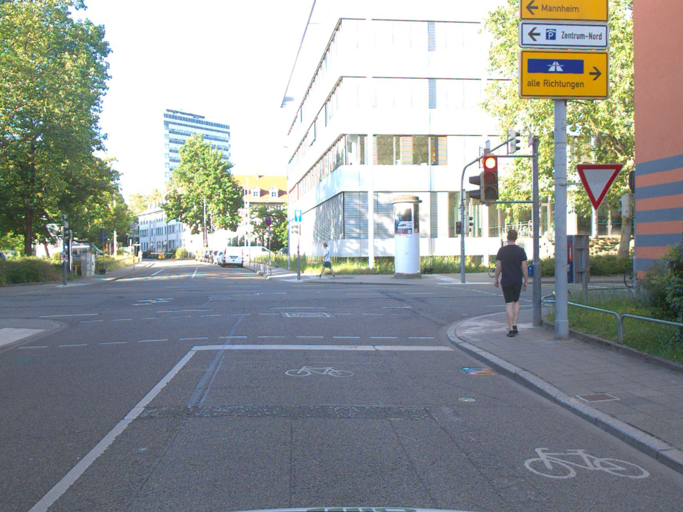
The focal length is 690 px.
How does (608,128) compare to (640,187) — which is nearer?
(640,187)

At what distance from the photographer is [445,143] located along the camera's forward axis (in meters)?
48.3

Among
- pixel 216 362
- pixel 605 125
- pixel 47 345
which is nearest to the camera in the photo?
pixel 216 362

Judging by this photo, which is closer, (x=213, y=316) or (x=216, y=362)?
(x=216, y=362)

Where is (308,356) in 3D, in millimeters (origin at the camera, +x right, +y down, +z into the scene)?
(-492, 1441, 10341)

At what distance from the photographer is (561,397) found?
770cm

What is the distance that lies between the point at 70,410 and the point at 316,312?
407 inches

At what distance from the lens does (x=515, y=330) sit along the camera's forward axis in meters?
12.4

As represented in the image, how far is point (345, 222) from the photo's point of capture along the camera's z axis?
155 ft

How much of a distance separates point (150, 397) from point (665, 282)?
24.0 feet

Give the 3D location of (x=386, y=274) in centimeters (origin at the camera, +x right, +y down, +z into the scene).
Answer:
(257, 100, 3950)

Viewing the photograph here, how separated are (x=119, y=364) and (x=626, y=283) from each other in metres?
10.9

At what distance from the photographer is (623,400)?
23.7 ft

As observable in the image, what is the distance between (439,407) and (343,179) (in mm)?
40375

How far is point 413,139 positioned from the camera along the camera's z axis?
48.8m

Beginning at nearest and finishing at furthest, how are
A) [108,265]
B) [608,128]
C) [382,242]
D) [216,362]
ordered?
[216,362] < [608,128] < [382,242] < [108,265]

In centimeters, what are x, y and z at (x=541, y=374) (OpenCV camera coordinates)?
(251, 142, 875)

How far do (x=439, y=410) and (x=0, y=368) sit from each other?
22.0ft

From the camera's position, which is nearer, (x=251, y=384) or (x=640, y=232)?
(x=251, y=384)

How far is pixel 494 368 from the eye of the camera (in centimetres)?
982

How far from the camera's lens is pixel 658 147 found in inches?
655

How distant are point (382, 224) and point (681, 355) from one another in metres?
38.9

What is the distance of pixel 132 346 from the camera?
1167 centimetres
